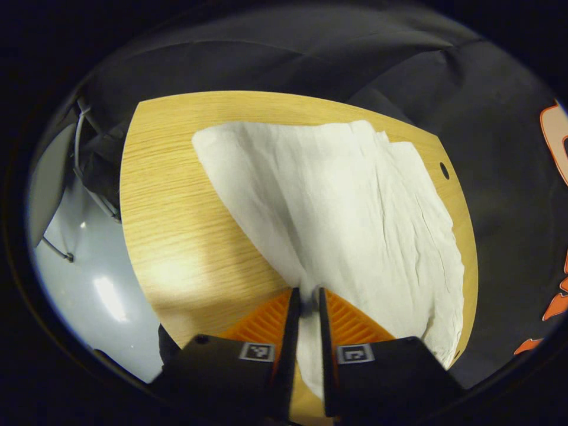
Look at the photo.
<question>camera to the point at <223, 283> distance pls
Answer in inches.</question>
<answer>roughly 5.0 in</answer>
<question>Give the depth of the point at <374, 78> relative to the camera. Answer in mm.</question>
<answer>roughly 391 mm</answer>
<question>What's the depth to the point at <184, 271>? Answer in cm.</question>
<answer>roughly 12.0 cm</answer>
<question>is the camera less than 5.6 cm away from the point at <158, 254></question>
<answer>no</answer>
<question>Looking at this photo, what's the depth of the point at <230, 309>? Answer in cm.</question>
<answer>roughly 12.3 cm</answer>
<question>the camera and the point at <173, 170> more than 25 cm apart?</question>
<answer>no</answer>
